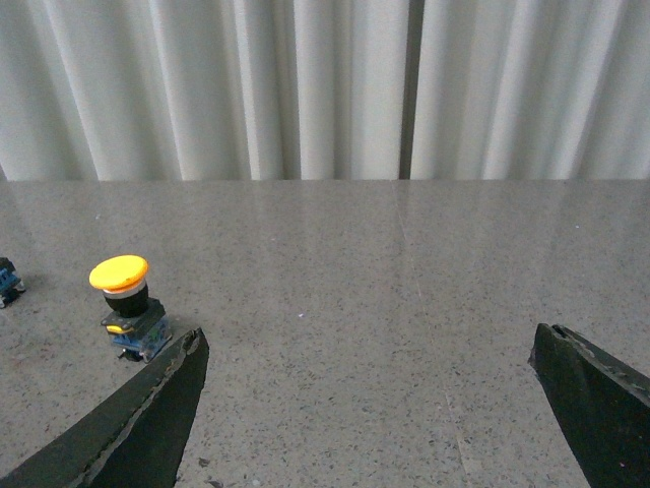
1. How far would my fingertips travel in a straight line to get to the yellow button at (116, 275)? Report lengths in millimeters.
240
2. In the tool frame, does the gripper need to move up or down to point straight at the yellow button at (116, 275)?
down
